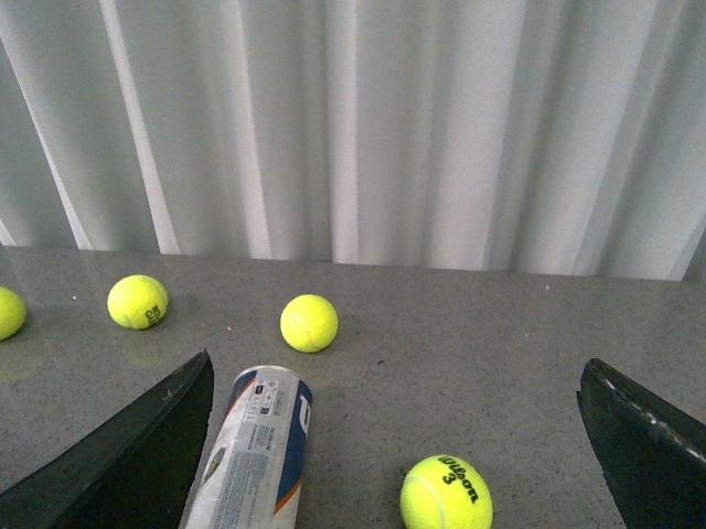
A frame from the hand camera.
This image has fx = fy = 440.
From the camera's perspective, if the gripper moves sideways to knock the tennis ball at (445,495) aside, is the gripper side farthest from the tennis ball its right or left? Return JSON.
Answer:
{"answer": "left"}
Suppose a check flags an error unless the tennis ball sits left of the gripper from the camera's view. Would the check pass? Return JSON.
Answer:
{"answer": "no"}
